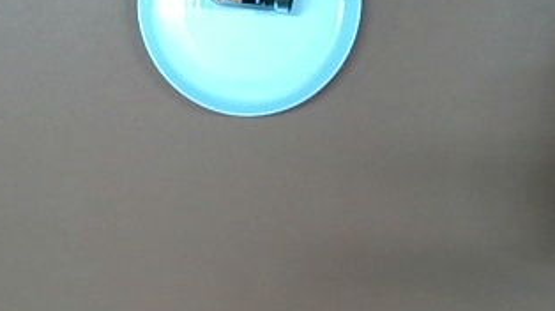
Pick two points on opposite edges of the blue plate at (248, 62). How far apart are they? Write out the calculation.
Actual span ≈ 18.6 cm
Opposite edges: (138, 1), (361, 1)
Span in the image = 361 - 138 = 223 px
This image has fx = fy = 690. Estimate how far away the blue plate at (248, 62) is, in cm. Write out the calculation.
Distance = focal length · actual span / span in the image = 690 · 18.6 / 223 = 57.6 cm
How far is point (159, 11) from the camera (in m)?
0.58
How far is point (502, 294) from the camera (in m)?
0.62
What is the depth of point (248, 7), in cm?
56.6
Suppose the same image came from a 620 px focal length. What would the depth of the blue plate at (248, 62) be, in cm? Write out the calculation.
Distance = focal length · actual span / span in the image = 620 · 18.6 / 223 = 51.7 cm
